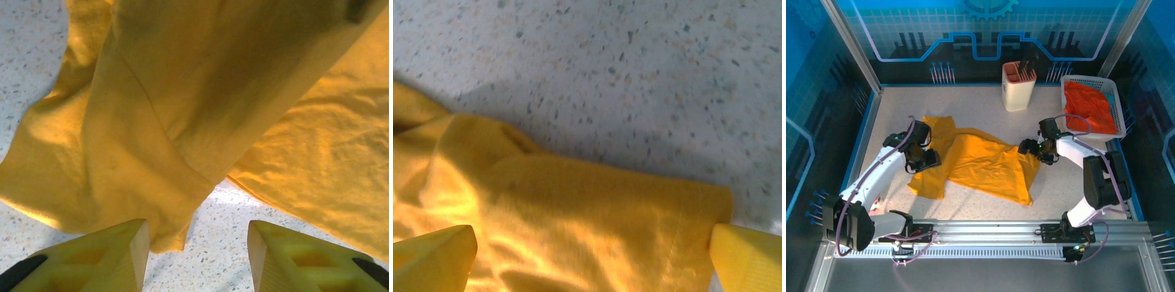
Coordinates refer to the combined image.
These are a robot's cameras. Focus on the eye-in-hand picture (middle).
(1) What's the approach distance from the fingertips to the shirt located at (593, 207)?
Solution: approximately 1.0 cm
